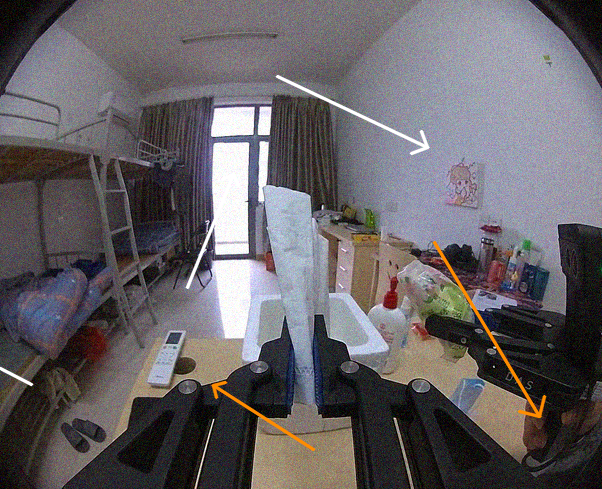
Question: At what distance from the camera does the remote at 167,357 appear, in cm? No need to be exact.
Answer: 39

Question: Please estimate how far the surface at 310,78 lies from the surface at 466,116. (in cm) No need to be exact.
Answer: 295

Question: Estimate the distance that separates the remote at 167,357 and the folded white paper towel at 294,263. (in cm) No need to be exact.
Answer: 44

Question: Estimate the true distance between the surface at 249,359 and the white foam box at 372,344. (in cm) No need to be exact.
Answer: 15

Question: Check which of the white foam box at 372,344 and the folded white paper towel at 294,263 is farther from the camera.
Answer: white foam box

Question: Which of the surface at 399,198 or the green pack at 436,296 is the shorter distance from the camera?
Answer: green pack at 436,296

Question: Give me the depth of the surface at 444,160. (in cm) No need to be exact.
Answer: 133

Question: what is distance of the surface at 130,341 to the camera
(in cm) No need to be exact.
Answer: 141

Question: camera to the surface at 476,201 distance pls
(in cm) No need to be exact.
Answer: 110

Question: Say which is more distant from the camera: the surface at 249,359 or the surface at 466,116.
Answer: surface at 466,116

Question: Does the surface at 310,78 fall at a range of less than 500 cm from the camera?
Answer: yes

